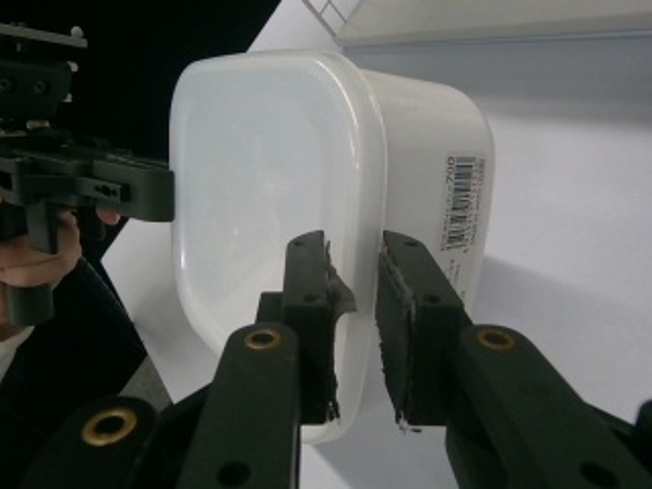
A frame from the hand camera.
> From the camera's point of view, is the point at (355, 27) or the point at (604, 384) farther away?
The point at (355, 27).
> I want to know how far the point at (508, 123) is from the camera. Round it.
24 centimeters.
> I'd like to know which is nearer the camera: the container at (261, 174) or the point at (284, 29).
The container at (261, 174).
> Tell me the distance between the camera and the point at (644, 274). Round it.
17 centimeters.
> Let me know the depth of the point at (561, 329). Round it.
18 centimeters.
> Give the depth of the point at (465, 241) relative to the camera. Round it.
14 centimeters.
> If you measured straight from the container at (261, 174) to the point at (561, 329) with a ruler, what would you get? Round it.
13 centimeters.
